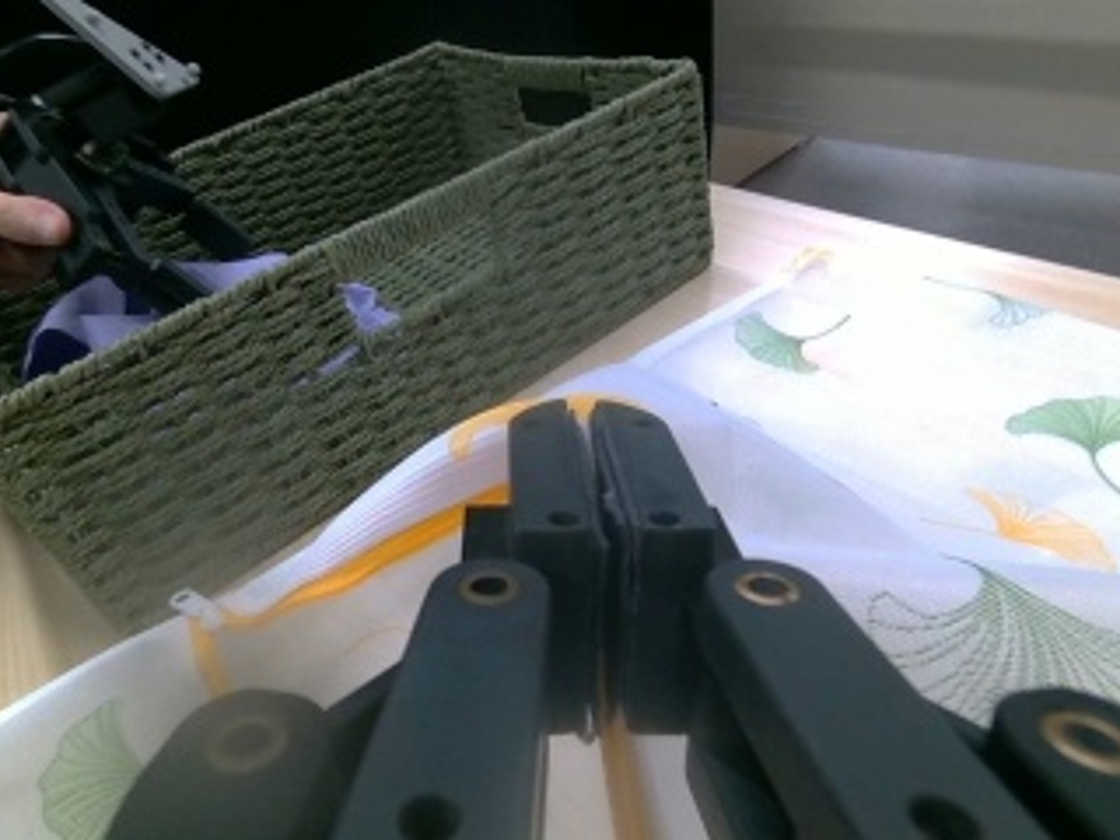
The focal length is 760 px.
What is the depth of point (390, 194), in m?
0.595
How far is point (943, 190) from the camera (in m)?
1.448
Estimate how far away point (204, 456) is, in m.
0.314
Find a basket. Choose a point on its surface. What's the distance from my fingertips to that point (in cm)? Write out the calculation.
Where the fingertips would meet: at (573, 463), depth ≈ 11.2 cm
Basket: at (474, 180), depth ≈ 34.3 cm
Forward = object depth - fingertip depth = 34.3 - 11.2 = 23.1 cm
Right of the fingertips ≈ -2.6 cm
Down from the fingertips ≈ -11.4 cm
Straight-line distance = sqrt(forward^2 + right^2 + down^2) = sqrt(23.1^2 + (-2.6)^2 + (-11.4)^2) = 25.9 cm
